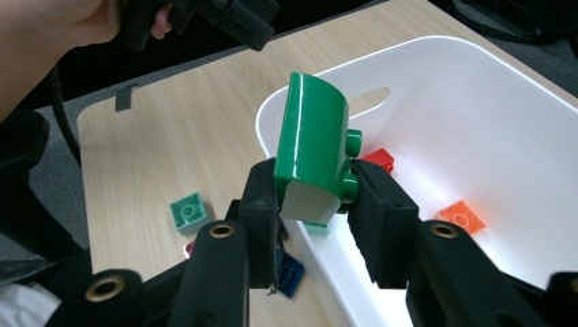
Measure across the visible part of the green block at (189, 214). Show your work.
Actual size: about 3.0 cm
Endpoints: (175, 221), (203, 208)
Size in the image = sqrt((203 - 175)^2 + (221 - 208)^2) = 31 px
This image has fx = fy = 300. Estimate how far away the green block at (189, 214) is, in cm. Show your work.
Distance = focal length * actual size / size in the image = 300 * 3.0 / 31 = 29.0 cm
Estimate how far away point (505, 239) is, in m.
0.26
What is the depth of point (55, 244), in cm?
46.4
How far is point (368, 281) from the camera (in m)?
0.27
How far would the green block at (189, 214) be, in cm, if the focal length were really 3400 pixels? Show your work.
Distance = focal length * actual size / size in the image = 3400 * 3.0 / 31 = 329.0 cm
